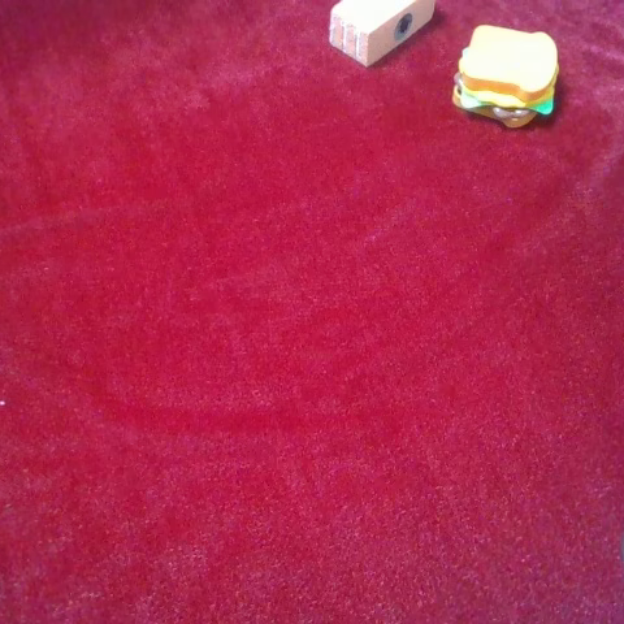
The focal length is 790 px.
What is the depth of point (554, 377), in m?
0.39
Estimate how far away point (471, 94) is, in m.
0.47
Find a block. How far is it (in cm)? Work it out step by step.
Position in the image: (380, 27)
Endpoints: (329, 33), (415, 33)
Size in the image = 415 − 329 = 86 px
Physical size ≈ 5.7 cm
Distance from the camera = focal length × physical size ÷ size in the image = 790 × 5.7 ÷ 86 = 52.4 cm
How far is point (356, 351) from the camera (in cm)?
40.4
